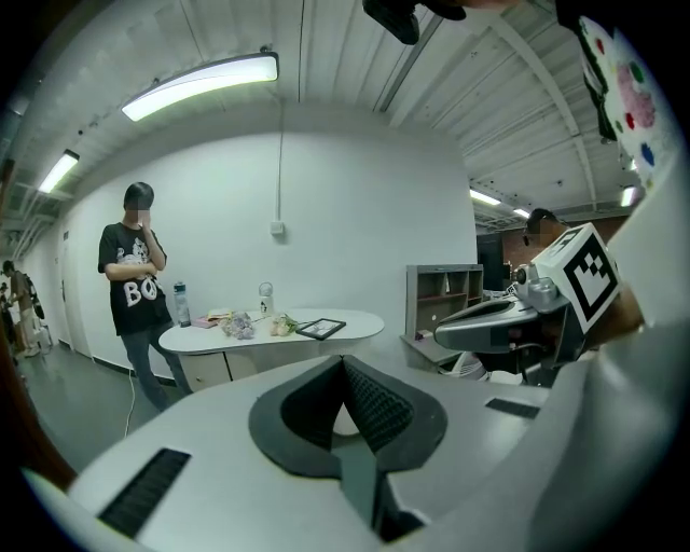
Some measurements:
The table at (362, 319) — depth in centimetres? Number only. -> 83.2
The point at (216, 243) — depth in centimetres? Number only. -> 97.7
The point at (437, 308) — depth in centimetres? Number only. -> 128.8
